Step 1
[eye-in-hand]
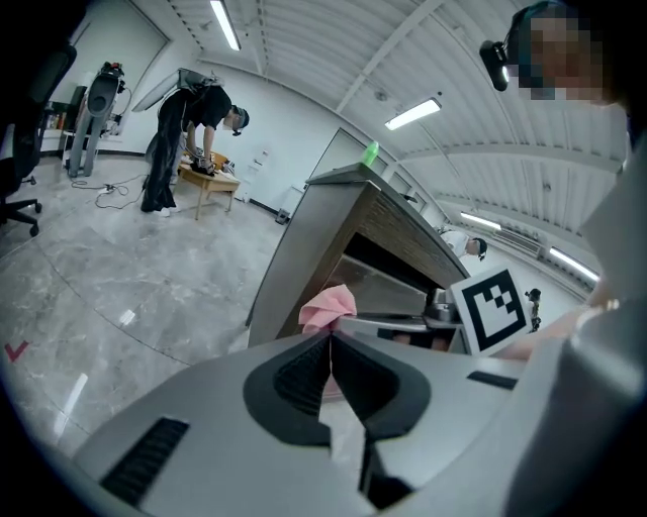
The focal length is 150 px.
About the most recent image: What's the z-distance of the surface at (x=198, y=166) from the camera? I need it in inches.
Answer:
45.1
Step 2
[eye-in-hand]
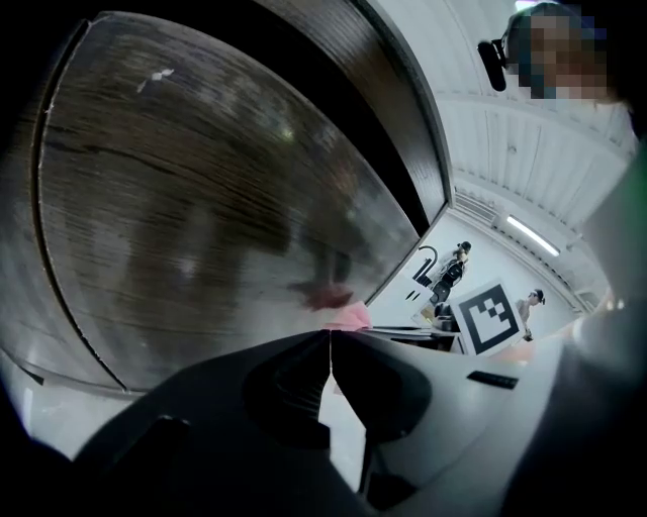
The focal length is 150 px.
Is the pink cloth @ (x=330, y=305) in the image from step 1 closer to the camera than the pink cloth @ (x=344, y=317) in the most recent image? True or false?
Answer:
True
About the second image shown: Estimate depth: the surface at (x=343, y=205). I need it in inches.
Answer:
4.4
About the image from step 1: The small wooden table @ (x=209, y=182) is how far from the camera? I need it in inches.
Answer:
48.3
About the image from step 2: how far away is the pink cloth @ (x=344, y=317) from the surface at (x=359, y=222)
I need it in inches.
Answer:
5.0
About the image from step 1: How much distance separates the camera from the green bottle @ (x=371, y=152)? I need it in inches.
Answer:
16.4
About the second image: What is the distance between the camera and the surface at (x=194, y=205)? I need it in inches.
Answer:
2.5
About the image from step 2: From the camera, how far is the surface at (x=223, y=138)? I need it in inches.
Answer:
2.1
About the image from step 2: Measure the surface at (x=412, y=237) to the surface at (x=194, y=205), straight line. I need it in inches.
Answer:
9.3
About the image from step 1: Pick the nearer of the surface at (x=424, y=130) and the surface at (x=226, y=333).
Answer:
surface at (x=226, y=333)
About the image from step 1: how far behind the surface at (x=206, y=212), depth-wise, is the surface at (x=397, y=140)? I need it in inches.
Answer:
47.7
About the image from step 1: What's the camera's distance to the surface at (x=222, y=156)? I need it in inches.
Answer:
94.4
